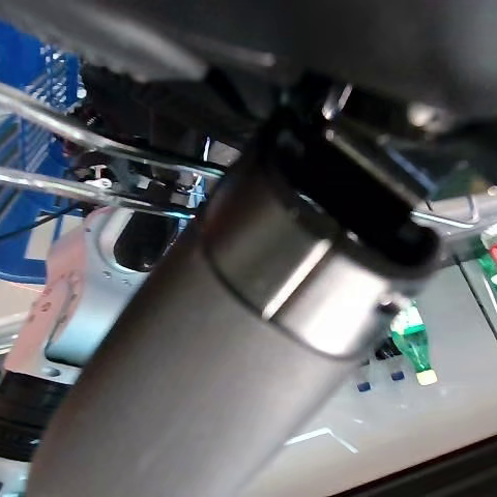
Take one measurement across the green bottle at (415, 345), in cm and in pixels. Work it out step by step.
Real size ≈ 4.7 cm
Edges: (401, 351), (427, 340)
Size in the image = √((427 - 401)² + (351 - 340)²) = 28 px
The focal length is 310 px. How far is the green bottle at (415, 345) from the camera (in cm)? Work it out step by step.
Depth = focal length · real size / size in the image = 310 · 4.7 / 28 = 52.0 cm
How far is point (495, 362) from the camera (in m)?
0.744
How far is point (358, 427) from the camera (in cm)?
67.8
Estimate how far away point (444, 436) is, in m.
0.673
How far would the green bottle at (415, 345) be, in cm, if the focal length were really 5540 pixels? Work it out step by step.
Depth = focal length · real size / size in the image = 5540 · 4.7 / 28 = 929.9 cm
